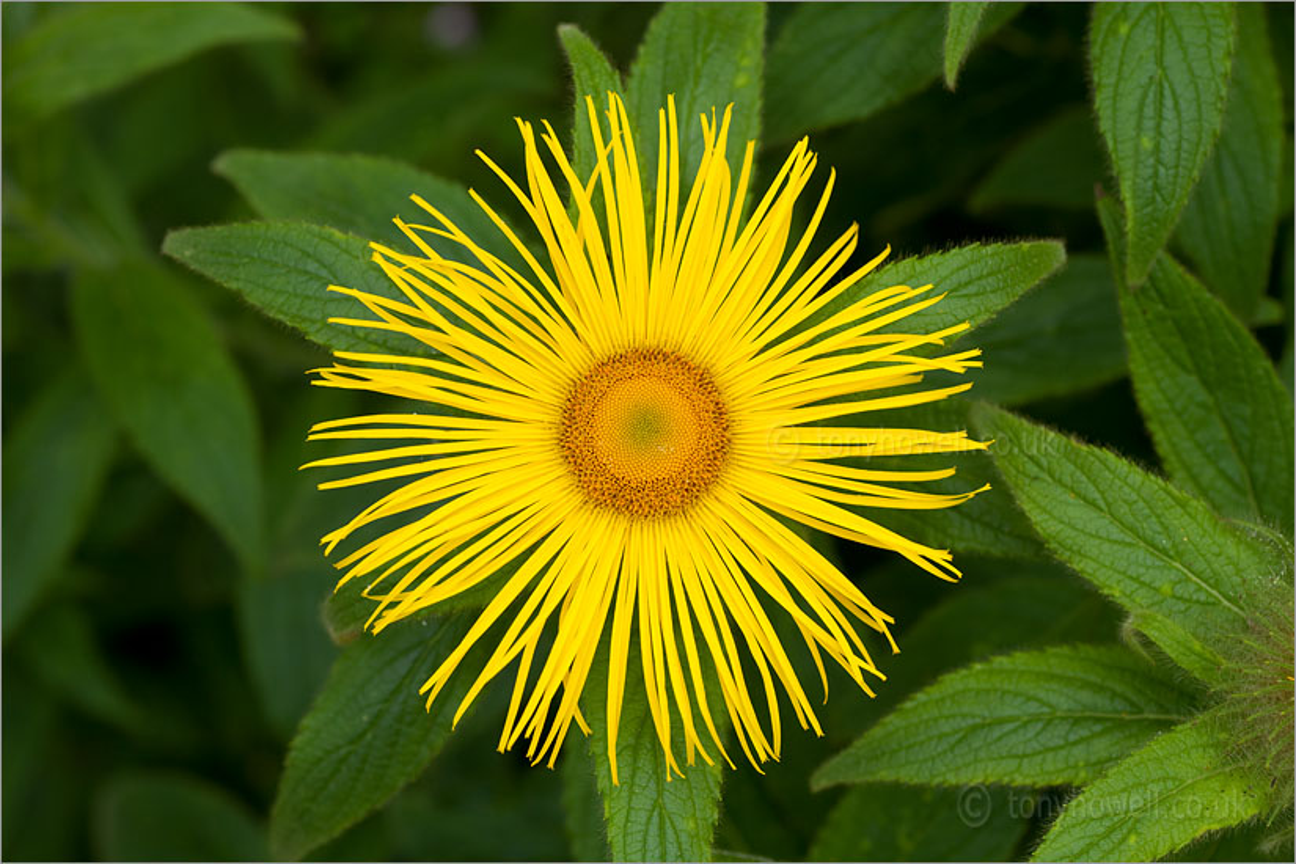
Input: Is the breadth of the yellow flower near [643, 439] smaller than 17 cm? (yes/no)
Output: Yes.
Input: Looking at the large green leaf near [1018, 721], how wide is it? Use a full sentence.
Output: The estimated width of the large green leaf near [1018, 721] is 1.6 cm.
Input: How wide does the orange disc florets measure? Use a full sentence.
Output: Width-wise, the orange disc florets comes in at 2.1 cm.
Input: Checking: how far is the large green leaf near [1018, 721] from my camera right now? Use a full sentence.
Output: Measured from the camera, the large green leaf near [1018, 721] is 22.0 cm away.
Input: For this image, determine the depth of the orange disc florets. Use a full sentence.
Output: The distance between the lens and the orange disc florets is 21.9 cm.
